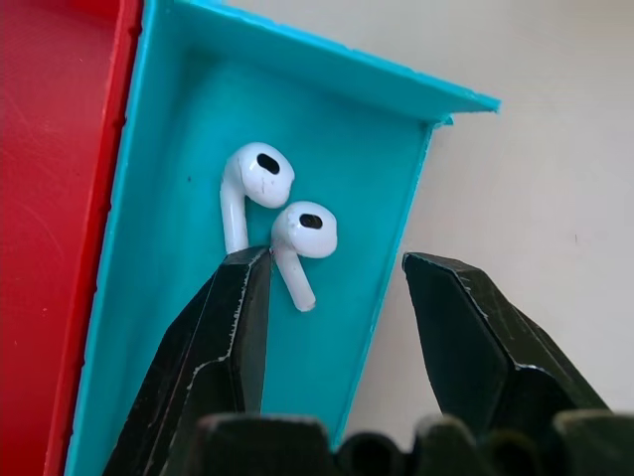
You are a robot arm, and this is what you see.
Nearer to camera: the point at (33, 237), or the point at (157, 45)?
Answer:
the point at (157, 45)
Give the depth of the blue tray at (179, 128) relative to the camera. [centimetres]
Answer:
about 11.9 centimeters
Next, the distance between the blue tray at (179, 128) and the point at (116, 271). [centimetres]
Answer:
about 5.0 centimeters
From the camera, how far is the point at (373, 15) in centimetres?
Answer:
about 12.6 centimeters
